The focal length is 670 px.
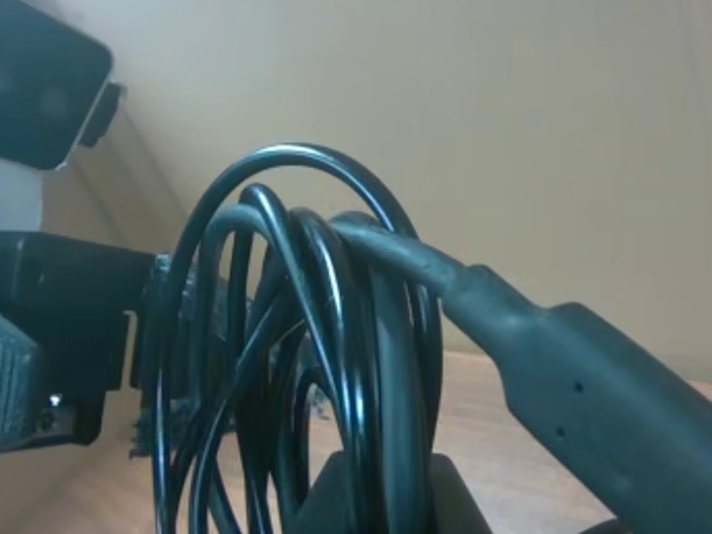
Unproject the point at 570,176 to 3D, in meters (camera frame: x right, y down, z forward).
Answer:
(0.193, -0.081, 0.589)

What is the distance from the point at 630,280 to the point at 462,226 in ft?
0.595

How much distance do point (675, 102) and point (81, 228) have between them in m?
0.842

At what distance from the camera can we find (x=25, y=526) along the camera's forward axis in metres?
0.931

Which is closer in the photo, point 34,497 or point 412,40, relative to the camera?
point 412,40

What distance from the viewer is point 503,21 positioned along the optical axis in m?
0.544

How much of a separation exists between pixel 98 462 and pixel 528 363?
3.356 feet

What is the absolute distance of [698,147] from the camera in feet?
1.642

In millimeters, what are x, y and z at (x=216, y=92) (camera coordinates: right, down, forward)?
(-175, -222, 852)

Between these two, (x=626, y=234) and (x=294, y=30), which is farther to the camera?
(x=294, y=30)

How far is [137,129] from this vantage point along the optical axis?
103.0 centimetres

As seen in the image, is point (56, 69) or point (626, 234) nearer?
point (56, 69)

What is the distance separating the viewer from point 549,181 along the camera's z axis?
60.7cm

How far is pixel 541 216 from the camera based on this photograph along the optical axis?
2.086 feet

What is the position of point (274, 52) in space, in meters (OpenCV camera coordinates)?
(-0.089, -0.238, 0.741)

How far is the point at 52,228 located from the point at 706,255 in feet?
2.823

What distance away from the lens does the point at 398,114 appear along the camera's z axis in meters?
0.677

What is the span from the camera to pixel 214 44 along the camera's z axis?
80.0cm

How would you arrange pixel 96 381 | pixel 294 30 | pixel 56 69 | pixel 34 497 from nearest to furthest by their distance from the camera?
pixel 56 69 → pixel 96 381 → pixel 294 30 → pixel 34 497

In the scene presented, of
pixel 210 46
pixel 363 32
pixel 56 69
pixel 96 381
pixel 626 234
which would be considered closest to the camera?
pixel 56 69

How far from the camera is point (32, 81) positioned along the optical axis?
191 mm

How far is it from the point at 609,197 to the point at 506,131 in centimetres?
11.0

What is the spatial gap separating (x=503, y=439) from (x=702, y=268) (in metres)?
0.250
